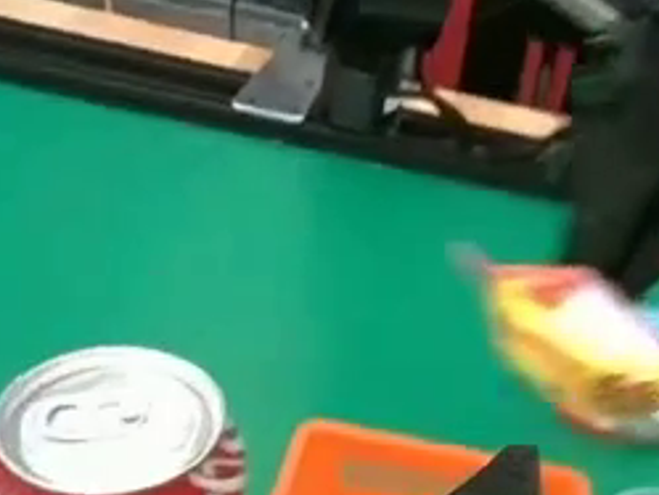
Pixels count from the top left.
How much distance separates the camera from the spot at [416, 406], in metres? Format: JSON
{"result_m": 0.430}

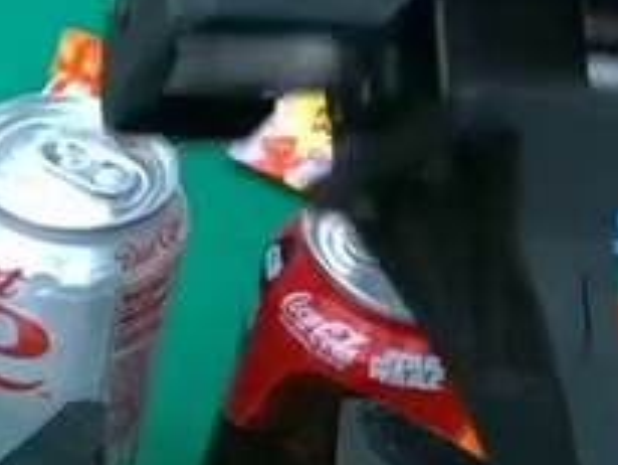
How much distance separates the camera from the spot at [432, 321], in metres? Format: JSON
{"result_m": 0.170}

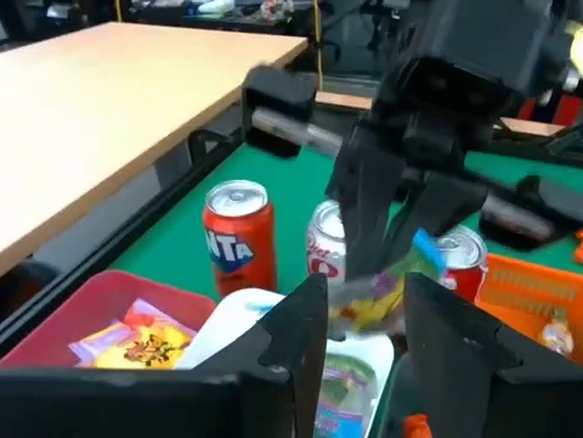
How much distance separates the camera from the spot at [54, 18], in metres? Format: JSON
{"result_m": 2.209}

